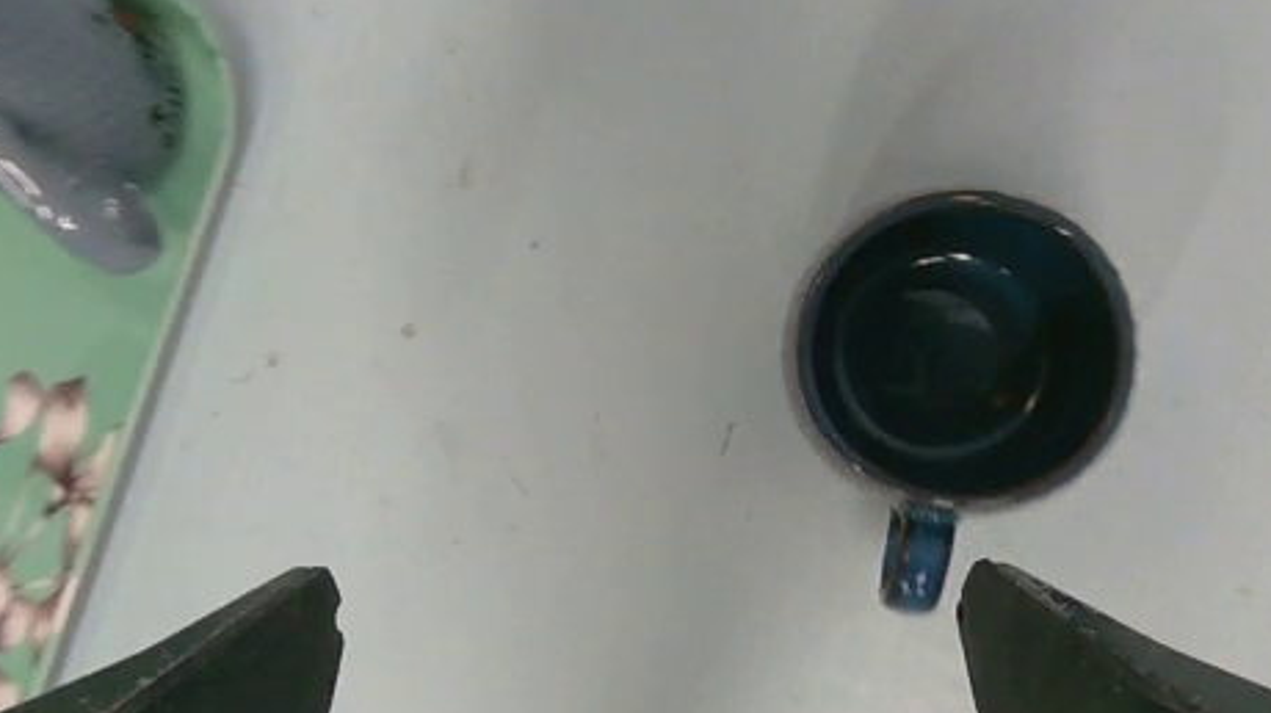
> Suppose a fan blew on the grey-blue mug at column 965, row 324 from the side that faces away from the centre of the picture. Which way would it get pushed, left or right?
Left.
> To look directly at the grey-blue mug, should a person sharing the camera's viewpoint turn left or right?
Right.
